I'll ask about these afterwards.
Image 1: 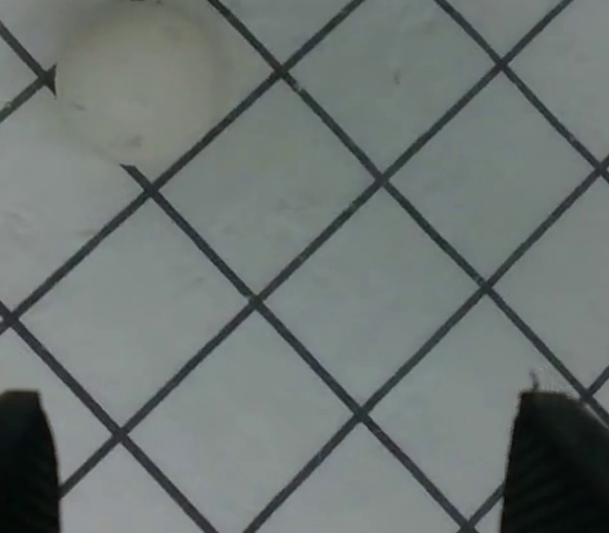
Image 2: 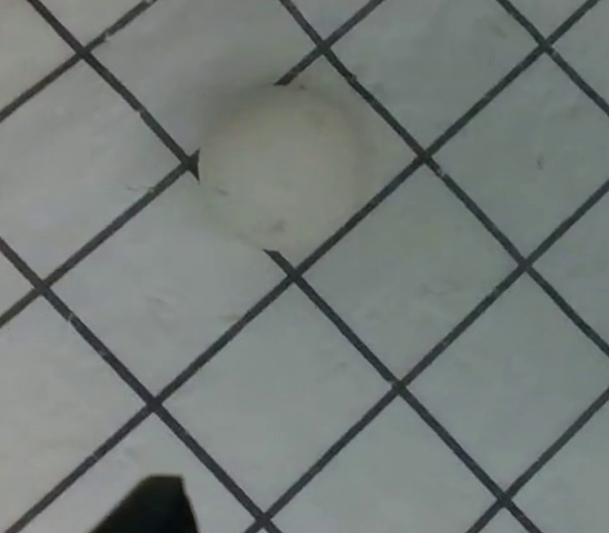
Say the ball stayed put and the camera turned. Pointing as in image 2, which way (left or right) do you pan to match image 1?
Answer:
right
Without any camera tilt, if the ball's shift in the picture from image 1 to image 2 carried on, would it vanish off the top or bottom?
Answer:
bottom
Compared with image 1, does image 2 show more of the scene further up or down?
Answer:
up
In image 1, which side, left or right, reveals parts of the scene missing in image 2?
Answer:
right
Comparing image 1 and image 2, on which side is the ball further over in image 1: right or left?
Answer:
left
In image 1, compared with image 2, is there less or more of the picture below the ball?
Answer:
more
